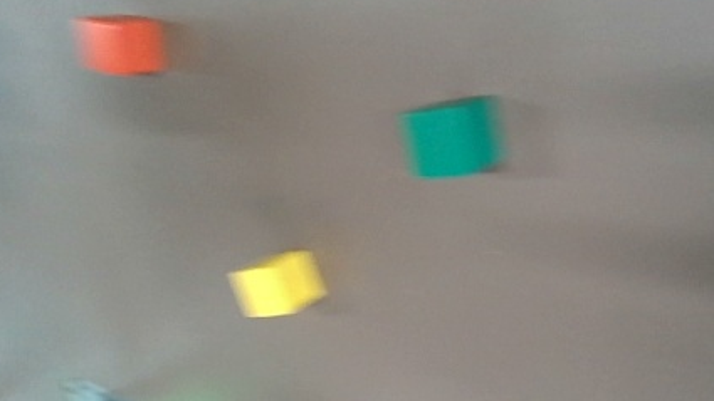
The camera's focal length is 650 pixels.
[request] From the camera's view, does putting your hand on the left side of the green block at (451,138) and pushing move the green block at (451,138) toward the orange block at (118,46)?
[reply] no
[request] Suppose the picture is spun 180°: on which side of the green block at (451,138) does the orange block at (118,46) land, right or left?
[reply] right
